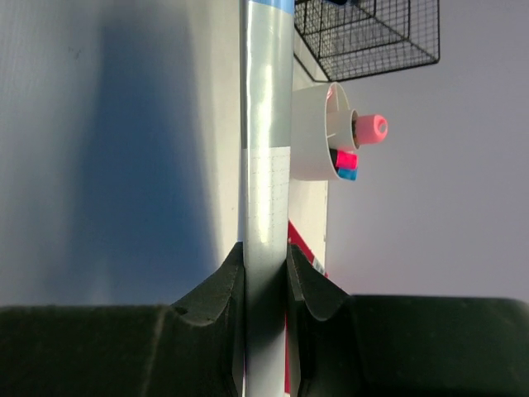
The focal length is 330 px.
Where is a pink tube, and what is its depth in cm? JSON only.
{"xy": [372, 128], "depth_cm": 46.2}
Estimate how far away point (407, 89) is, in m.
0.70
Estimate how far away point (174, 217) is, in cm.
31.7
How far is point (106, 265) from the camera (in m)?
0.25
